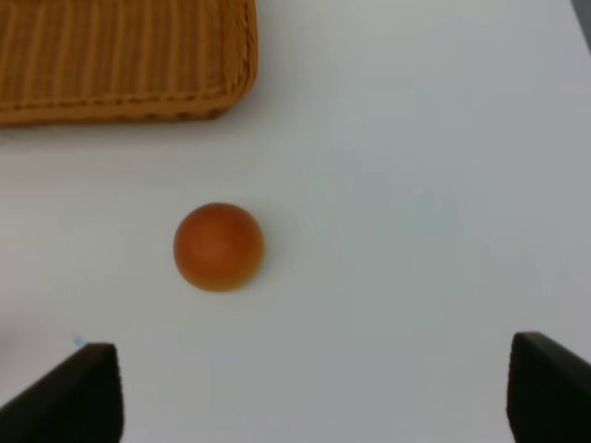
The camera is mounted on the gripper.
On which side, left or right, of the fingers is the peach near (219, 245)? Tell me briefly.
Left.
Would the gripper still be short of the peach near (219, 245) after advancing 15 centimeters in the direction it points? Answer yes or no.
yes
